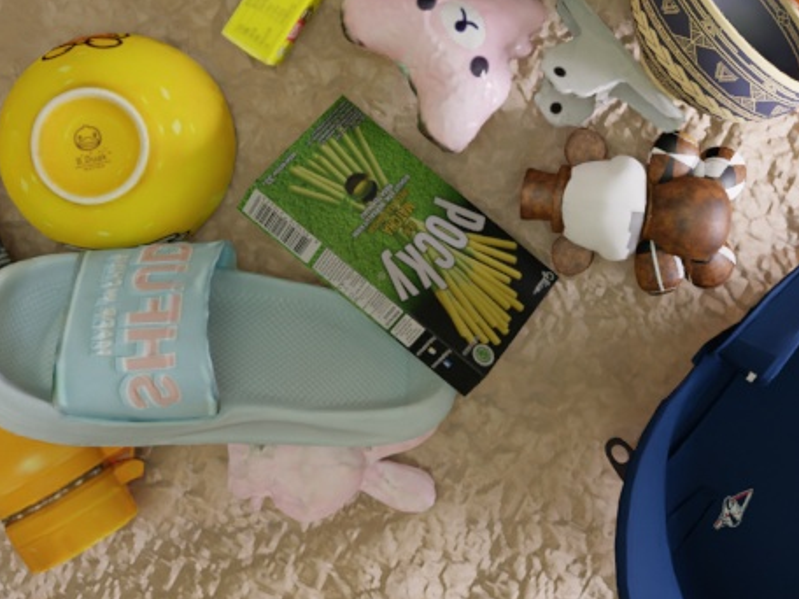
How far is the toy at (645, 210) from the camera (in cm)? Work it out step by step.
Opposite edges: (518, 210), (733, 210)
True size ≈ 11.2 cm
Apparent size = 733 − 518 = 215 px
Focal length ≈ 1610 px
Depth = focal length × true size ÷ apparent size = 1610 × 11.2 ÷ 215 = 83.9 cm
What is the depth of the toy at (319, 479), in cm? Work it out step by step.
Opposite edges: (228, 486), (432, 478)
True size ≈ 10.6 cm
Apparent size = √((432 − 228)² + (486 − 478)²) = 204 px
Depth = focal length × true size ÷ apparent size = 1610 × 10.6 ÷ 204 = 83.7 cm
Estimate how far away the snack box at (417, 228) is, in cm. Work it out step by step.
Opposite edges: (285, 149), (513, 340)
True size ≈ 15.2 cm
Apparent size = √((513 − 285)² + (340 − 149)²) = 297 px
Depth = focal length × true size ÷ apparent size = 1610 × 15.2 ÷ 297 = 82.4 cm
